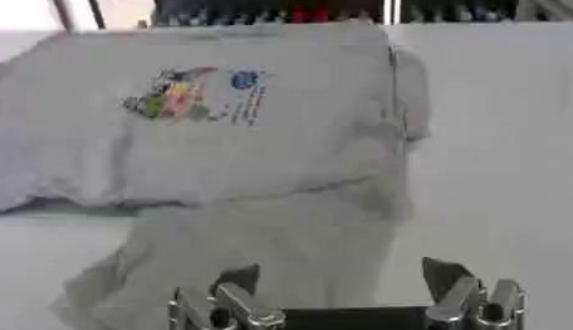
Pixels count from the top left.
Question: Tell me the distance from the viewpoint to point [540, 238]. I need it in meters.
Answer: Close to 0.274 m.

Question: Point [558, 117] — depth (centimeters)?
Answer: 39.8 cm or so.

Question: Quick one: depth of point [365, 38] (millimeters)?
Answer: Looks like 630 mm.

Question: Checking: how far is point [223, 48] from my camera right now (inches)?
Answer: It's roughly 25.5 in from the lens.

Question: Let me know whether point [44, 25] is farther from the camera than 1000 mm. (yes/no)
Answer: yes

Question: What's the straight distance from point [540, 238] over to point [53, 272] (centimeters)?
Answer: Around 34.4 cm.

